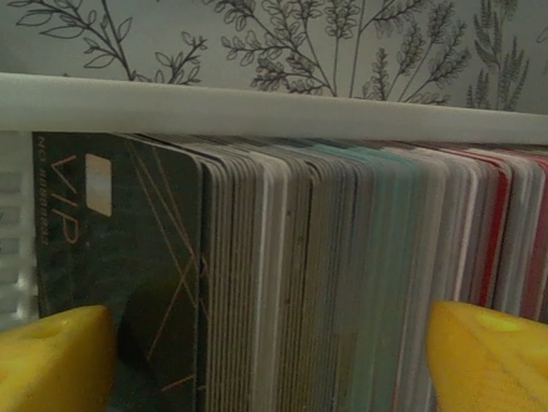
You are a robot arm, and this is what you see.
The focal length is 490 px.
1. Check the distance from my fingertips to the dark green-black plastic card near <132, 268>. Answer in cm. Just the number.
2.9
